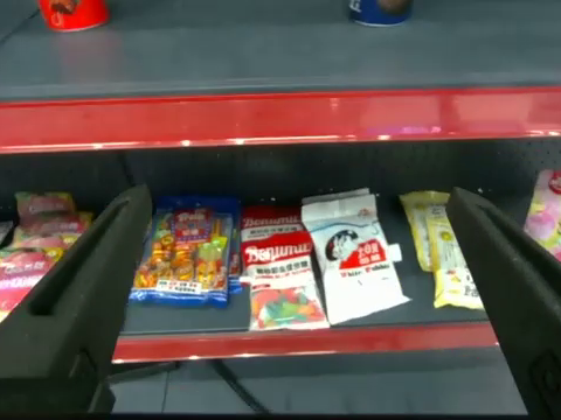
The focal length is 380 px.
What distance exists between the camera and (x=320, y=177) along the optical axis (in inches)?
30.07

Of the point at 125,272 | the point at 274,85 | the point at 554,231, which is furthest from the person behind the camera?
the point at 554,231

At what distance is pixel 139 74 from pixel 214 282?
1.246 ft

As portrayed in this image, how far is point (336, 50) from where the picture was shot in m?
0.360

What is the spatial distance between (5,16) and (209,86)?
0.346 m

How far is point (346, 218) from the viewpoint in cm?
69.5

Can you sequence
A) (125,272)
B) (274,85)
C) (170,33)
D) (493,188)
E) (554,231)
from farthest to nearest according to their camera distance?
(493,188) > (554,231) > (170,33) > (274,85) > (125,272)

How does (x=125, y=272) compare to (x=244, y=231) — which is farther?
(x=244, y=231)

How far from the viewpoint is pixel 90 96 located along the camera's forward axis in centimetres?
30.1

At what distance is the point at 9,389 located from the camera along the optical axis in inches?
2.34

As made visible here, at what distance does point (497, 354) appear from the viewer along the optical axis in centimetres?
98.4

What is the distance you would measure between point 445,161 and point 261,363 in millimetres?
642

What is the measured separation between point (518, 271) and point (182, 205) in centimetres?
69.3

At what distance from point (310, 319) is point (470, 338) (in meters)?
0.269

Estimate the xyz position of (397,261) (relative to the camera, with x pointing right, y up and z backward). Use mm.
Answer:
(210, -94, -687)

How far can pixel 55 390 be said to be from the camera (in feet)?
0.199

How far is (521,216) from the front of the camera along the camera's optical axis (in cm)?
77.3

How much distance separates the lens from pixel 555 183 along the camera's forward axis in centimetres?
58.1

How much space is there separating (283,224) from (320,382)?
454 millimetres

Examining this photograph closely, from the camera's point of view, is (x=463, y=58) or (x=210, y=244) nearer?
(x=463, y=58)

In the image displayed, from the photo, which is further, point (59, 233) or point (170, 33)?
point (59, 233)

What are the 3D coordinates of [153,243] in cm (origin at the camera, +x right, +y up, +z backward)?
(-22.7, -6.0, -67.5)

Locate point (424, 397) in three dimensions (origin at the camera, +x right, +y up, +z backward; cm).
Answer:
(34.7, -45.3, -91.5)
